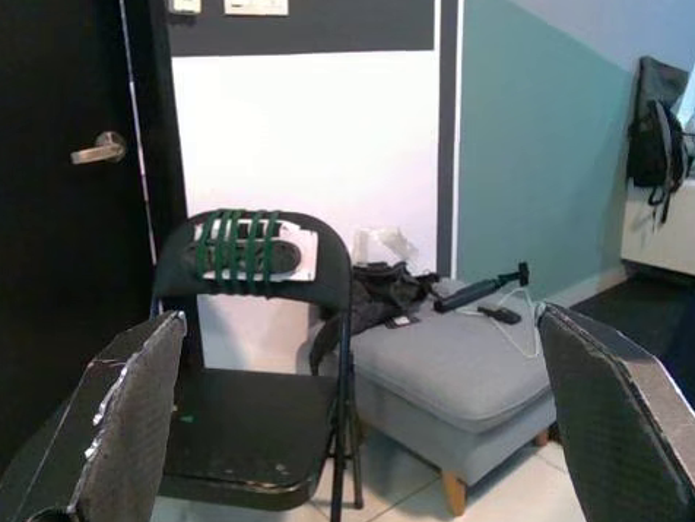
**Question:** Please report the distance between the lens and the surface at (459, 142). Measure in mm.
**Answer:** 1699 millimetres

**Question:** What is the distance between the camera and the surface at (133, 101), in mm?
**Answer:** 1237 millimetres

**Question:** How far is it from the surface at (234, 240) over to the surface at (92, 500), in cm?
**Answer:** 104.8 centimetres

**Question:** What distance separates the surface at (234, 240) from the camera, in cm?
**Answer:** 110.3 centimetres

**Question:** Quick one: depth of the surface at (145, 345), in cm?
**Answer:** 9.5 centimetres

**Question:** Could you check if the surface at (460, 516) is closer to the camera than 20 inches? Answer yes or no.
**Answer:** no

